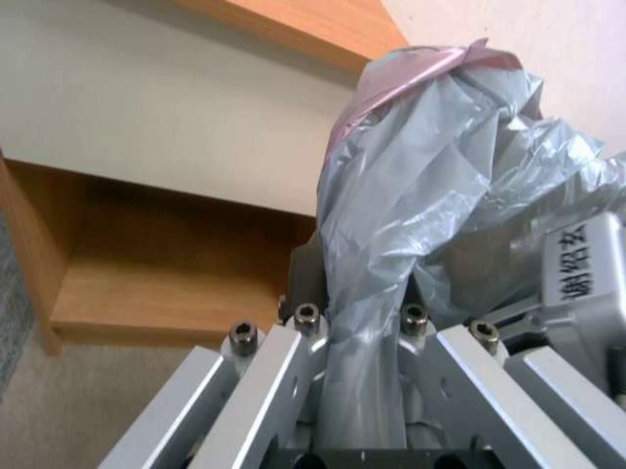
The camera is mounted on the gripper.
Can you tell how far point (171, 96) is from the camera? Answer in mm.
Approximately 284 mm.
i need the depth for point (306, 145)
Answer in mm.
338 mm or so.
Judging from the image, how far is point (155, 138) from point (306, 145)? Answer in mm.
Approximately 148 mm.
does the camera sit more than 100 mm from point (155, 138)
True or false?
True.
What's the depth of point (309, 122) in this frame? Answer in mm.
Roughly 322 mm.
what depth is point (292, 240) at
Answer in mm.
Roughly 675 mm from the viewpoint.
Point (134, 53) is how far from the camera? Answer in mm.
Approximately 257 mm.
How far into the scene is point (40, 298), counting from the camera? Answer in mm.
Somewhere near 401 mm.
